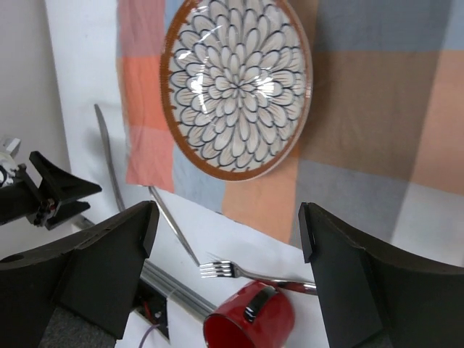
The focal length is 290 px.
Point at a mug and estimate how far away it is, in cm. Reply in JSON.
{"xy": [257, 318], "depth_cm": 31.5}
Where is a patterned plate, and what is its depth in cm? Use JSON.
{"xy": [237, 72], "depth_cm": 31.8}
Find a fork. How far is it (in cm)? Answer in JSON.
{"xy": [218, 268], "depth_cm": 43.3}
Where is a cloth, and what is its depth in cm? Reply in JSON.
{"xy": [375, 157], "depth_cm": 24.8}
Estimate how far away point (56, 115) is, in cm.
66.6
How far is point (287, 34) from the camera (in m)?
0.261
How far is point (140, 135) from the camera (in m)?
0.461
